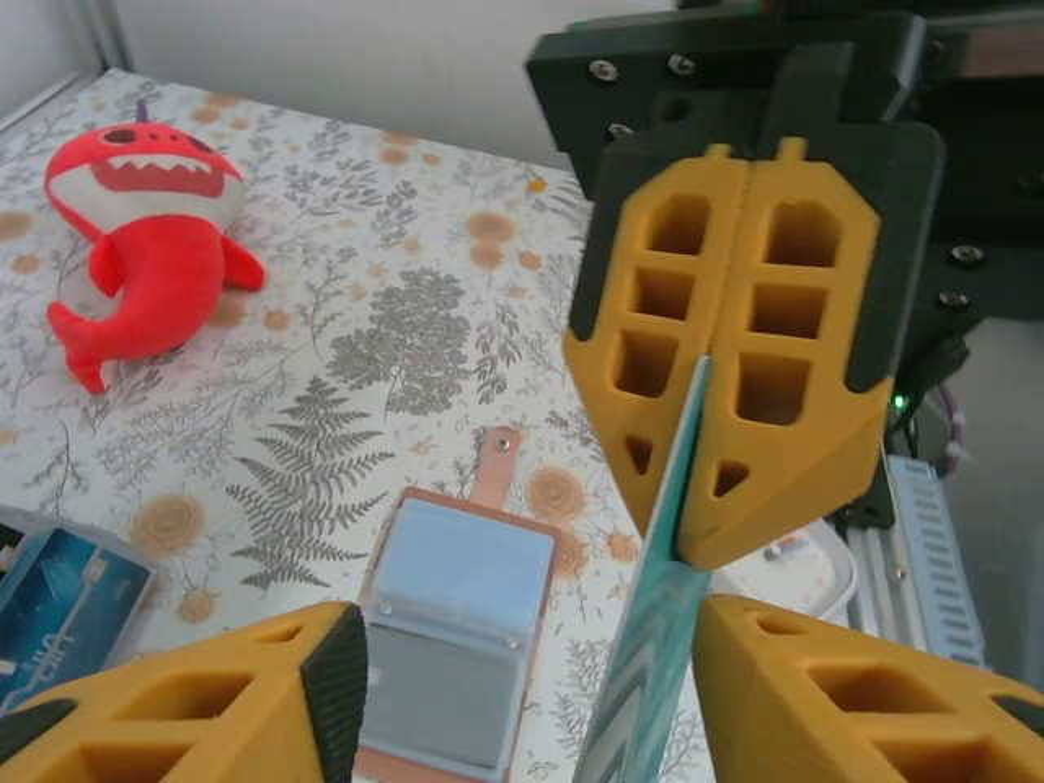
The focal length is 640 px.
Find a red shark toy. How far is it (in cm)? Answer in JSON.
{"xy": [139, 186], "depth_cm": 44.3}
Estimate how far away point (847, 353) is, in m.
0.093
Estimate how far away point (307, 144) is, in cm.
64.5
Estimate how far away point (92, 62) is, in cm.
70.5
